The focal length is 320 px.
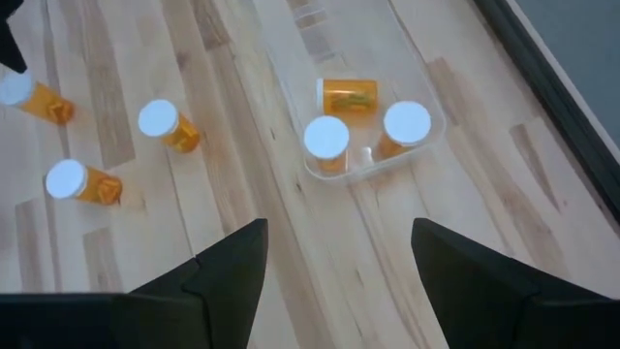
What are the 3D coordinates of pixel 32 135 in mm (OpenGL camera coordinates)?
(-395, 58, -441)

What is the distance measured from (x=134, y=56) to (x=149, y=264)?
297 millimetres

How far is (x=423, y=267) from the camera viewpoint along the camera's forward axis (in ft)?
0.316

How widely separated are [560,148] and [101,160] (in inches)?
22.26

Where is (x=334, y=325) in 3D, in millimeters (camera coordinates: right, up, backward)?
(25, -158, -333)

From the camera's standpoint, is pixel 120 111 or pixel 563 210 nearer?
pixel 563 210

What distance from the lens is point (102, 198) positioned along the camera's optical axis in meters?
0.382

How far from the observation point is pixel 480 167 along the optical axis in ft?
1.167

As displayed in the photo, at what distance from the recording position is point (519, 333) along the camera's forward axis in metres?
0.058

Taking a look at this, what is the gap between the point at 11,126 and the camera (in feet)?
1.471

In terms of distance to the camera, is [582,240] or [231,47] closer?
[582,240]

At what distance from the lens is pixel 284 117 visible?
40.1 cm

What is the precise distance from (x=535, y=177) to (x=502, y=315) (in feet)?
1.159

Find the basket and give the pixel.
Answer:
(425, 136)

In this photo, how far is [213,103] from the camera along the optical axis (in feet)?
1.373

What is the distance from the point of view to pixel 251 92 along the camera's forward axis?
1.362 ft

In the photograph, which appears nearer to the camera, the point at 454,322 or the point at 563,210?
the point at 454,322

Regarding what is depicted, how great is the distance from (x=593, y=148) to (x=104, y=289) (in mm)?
577
